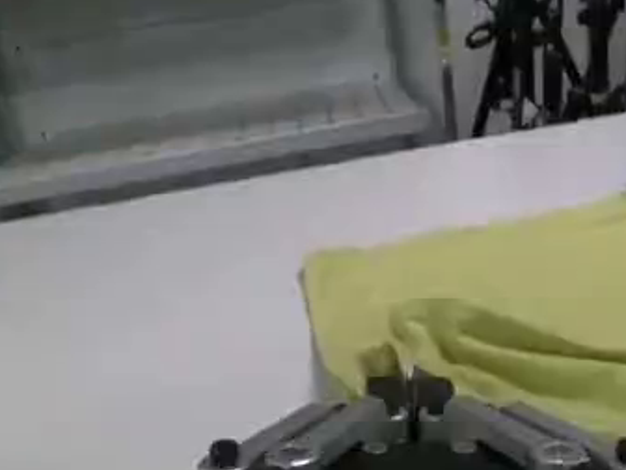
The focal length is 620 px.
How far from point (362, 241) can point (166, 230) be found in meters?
0.210

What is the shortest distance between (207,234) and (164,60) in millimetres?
1006

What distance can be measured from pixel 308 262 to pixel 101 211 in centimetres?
34.2

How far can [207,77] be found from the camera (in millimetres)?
1483

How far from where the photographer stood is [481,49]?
59.94 inches

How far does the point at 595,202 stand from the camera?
481mm

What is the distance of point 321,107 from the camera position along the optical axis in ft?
4.331

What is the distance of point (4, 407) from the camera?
0.374m

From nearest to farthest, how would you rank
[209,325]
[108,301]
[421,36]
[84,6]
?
[209,325] → [108,301] → [421,36] → [84,6]

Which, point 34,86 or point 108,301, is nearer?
point 108,301

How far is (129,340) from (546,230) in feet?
1.000

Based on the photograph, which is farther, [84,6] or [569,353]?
[84,6]

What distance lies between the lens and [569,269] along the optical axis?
389mm

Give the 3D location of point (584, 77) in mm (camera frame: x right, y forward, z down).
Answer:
(592, 1289, -344)

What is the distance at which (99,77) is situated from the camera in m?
1.473

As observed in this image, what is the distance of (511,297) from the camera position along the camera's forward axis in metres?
0.369

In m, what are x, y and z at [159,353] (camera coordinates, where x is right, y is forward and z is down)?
(-0.095, 0.395, 0.074)

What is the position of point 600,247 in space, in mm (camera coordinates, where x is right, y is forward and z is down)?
(198, 406, 8)

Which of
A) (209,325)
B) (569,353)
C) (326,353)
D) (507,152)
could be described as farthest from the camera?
(507,152)

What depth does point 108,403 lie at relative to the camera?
0.357 m

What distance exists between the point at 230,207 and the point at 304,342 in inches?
11.14

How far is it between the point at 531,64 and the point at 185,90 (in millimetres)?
795

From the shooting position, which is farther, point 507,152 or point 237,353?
point 507,152
